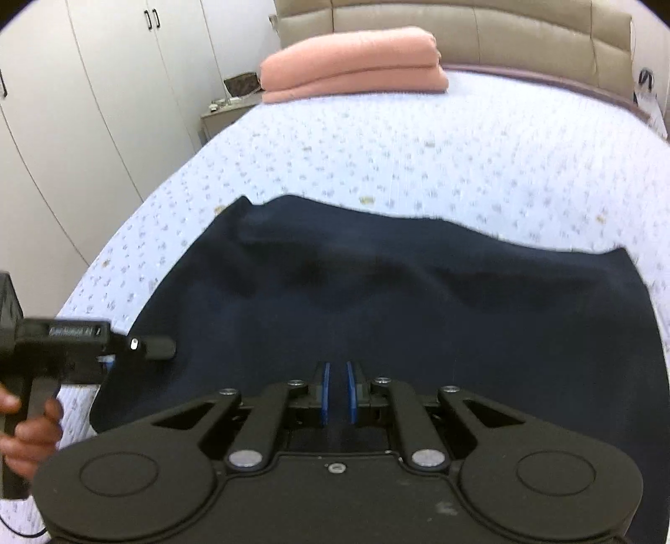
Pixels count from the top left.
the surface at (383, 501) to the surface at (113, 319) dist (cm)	40
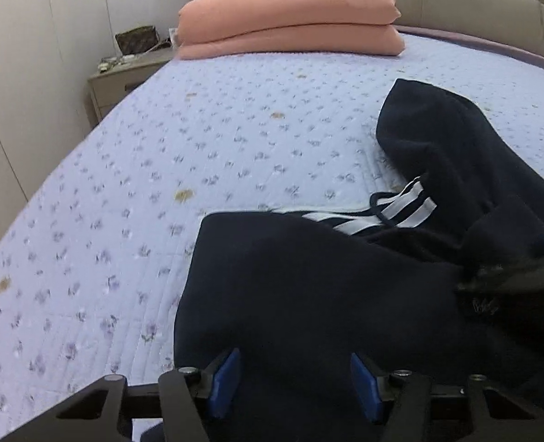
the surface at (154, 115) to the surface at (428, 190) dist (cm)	46
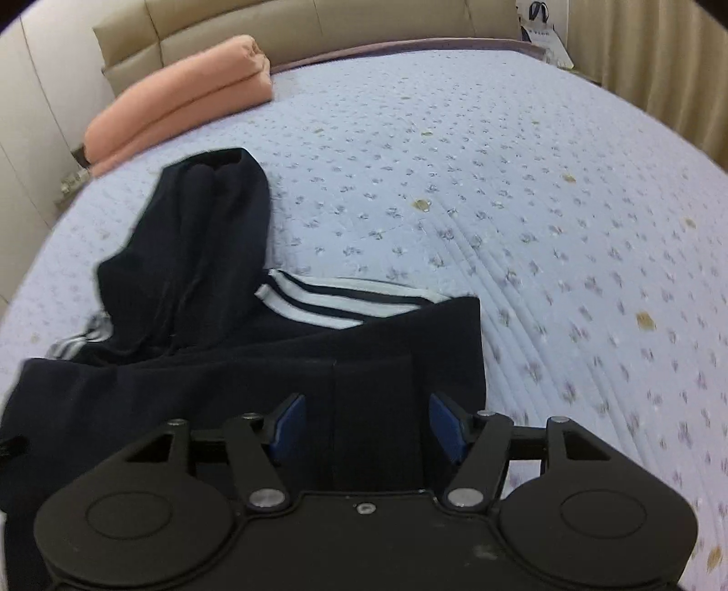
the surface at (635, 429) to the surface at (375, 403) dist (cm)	19
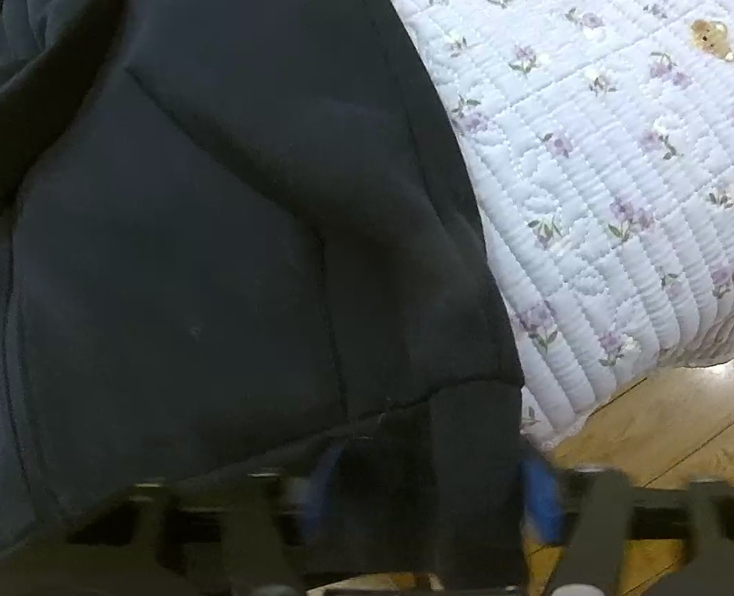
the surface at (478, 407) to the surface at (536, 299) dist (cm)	6
